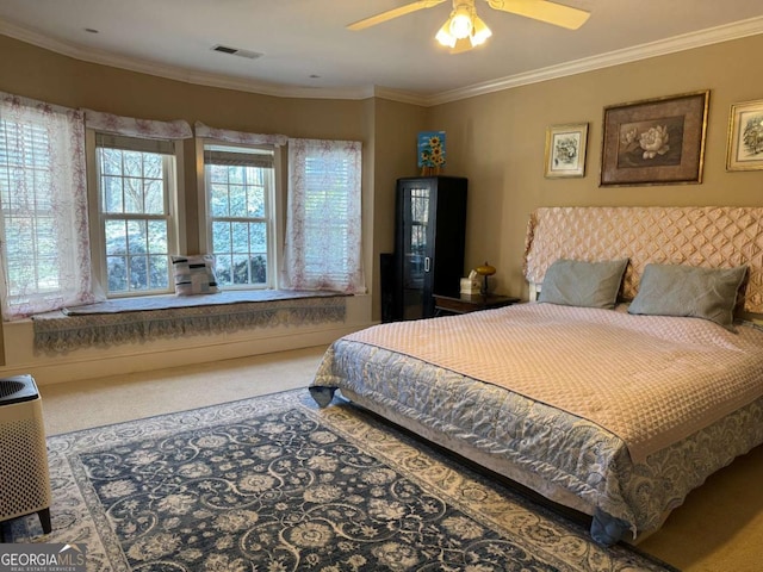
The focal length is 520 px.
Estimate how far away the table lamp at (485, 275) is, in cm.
482.4
